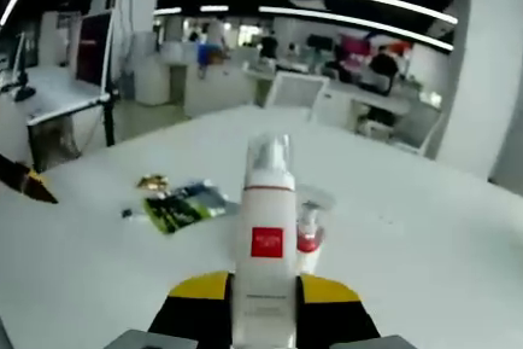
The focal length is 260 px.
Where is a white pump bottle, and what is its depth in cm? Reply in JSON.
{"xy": [266, 242], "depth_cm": 10.9}
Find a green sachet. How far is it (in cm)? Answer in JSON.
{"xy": [181, 204], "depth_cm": 44.7}
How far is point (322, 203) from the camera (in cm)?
22.8
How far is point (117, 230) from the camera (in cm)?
35.3
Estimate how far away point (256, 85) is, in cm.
274.2
